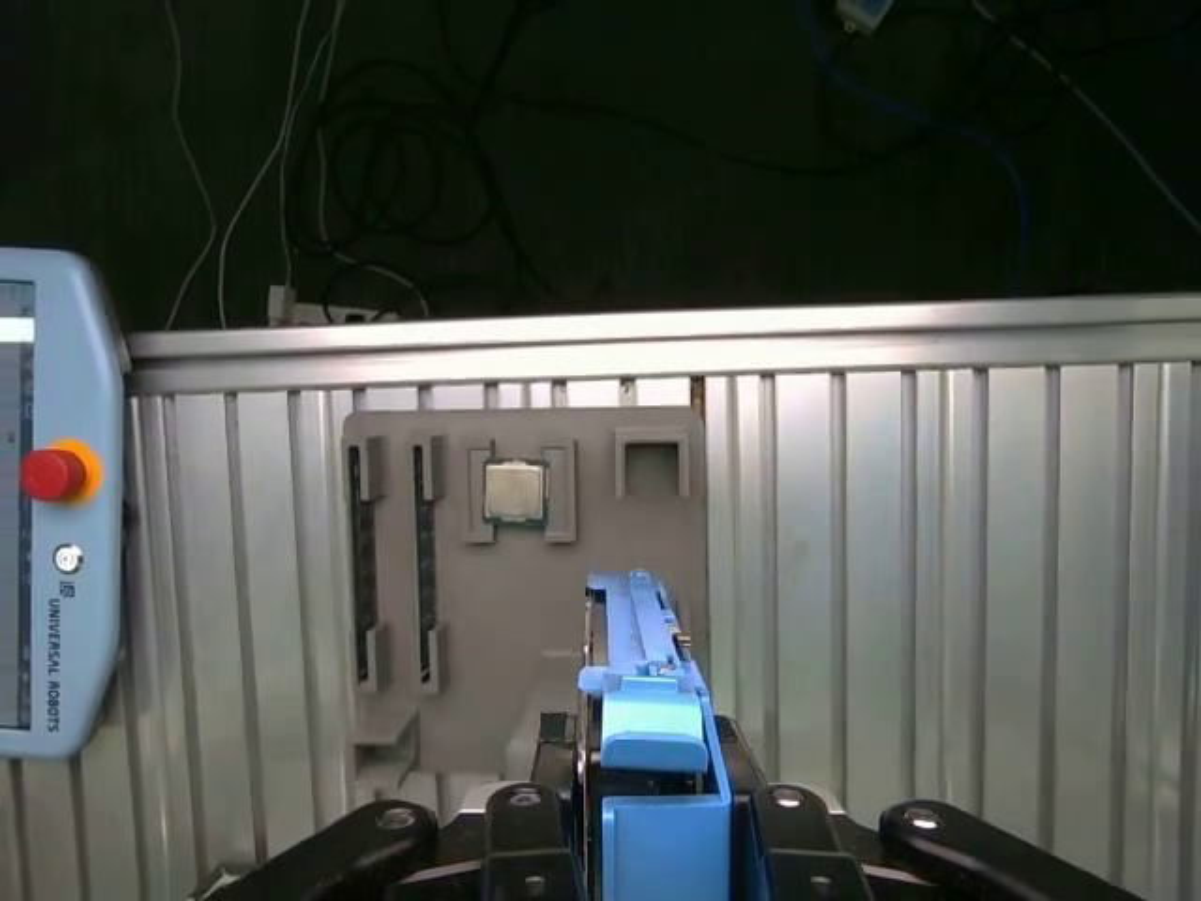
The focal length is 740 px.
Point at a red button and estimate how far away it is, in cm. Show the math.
Location: (51, 473)
Edge pixels: (54, 449), (54, 502)
Span in pixels = 502 − 449 = 53 px
Physical span ≈ 2.9 cm
Distance = focal length × physical span ÷ span in pixels = 740 × 2.9 ÷ 53 = 40.5 cm
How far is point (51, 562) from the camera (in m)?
0.420
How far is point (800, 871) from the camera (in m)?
0.091
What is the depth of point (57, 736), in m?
0.430
